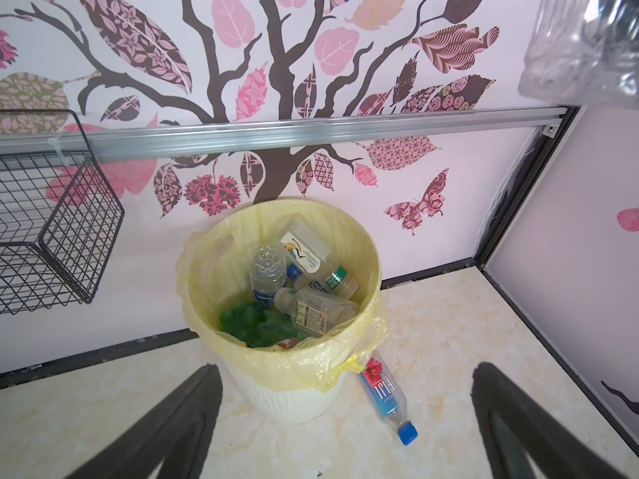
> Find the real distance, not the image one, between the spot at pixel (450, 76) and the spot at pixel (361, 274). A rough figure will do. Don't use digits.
thirty-six centimetres
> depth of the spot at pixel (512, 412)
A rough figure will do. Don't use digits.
seven centimetres
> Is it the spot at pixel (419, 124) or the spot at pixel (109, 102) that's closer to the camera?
the spot at pixel (109, 102)
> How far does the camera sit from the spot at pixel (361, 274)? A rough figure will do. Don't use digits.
forty-six centimetres
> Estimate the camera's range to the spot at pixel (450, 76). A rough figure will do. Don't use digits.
forty-four centimetres
